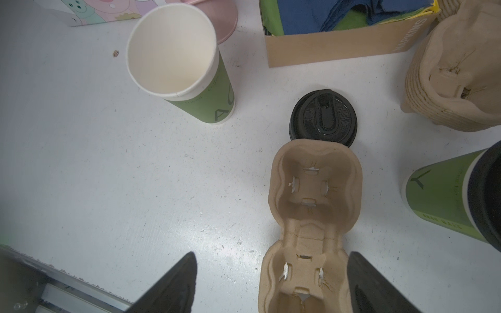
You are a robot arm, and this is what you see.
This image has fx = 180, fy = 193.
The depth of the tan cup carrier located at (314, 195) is 9.3 in.
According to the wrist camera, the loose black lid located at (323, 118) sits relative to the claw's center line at 1.3 in up.
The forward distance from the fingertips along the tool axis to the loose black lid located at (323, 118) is 6.3 in.
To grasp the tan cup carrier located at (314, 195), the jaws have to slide right.
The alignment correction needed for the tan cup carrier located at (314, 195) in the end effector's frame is 2.8 in right and 2.2 in down.
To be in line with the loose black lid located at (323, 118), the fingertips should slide 3.0 in right.
